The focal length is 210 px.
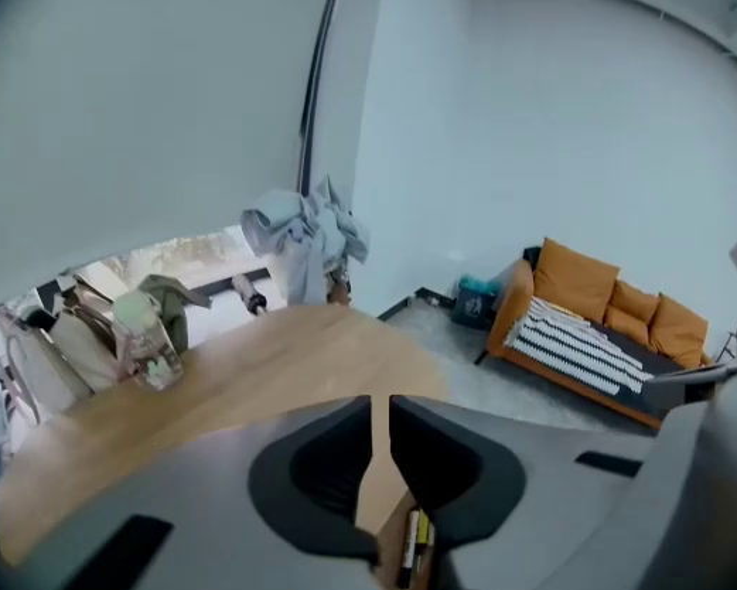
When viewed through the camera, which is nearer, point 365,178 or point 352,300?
point 365,178

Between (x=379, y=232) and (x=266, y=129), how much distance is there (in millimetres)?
596

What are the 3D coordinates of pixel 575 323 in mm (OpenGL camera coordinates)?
(1046, -146, -816)

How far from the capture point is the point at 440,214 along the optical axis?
4.651ft

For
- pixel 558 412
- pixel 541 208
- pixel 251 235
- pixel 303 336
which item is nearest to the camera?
pixel 303 336

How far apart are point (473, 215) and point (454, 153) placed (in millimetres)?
452

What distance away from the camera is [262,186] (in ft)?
2.231

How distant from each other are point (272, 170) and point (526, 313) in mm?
1198

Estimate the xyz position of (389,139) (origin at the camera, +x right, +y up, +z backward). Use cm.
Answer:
(7.6, 59.7, -70.9)

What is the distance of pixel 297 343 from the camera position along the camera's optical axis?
479mm

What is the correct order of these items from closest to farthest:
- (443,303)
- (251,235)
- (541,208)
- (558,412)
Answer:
(251,235) → (558,412) → (541,208) → (443,303)

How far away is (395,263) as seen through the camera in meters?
1.174

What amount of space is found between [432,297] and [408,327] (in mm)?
441

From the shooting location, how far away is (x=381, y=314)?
1277mm

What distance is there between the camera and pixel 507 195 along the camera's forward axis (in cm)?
116.7

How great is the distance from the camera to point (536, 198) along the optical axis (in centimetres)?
106.4

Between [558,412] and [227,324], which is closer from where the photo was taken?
[227,324]

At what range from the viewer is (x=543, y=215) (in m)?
1.072

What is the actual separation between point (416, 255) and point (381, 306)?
1.412ft

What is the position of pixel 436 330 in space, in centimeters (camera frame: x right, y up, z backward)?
(44.4, -23.4, -135.1)

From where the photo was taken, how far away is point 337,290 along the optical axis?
761 mm

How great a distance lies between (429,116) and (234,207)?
3.155 ft

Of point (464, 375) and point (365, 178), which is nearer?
point (365, 178)
